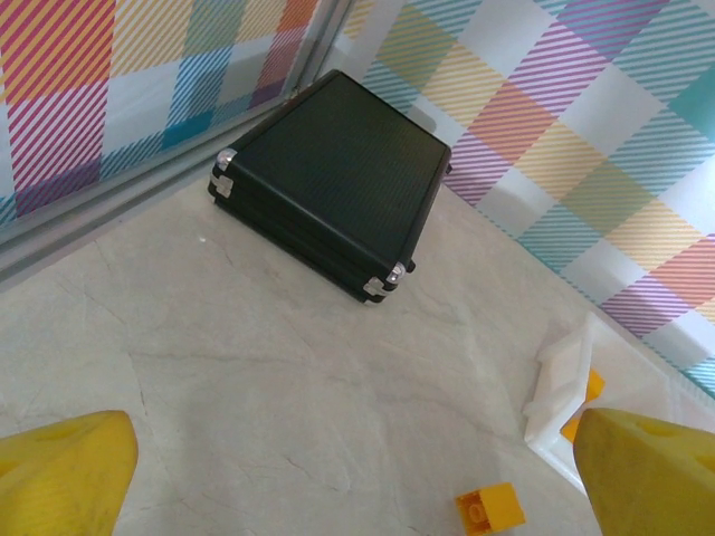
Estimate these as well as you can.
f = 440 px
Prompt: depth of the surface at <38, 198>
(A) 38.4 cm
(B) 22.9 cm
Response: A

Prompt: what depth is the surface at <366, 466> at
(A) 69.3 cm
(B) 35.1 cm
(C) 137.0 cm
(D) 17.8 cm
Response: B

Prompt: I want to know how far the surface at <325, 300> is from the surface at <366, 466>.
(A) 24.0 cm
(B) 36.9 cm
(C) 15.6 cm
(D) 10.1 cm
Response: C

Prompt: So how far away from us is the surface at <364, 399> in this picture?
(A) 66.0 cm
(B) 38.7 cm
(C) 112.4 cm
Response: B

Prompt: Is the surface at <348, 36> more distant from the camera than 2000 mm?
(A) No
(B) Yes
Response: A

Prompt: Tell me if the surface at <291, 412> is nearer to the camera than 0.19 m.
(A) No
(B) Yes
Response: A

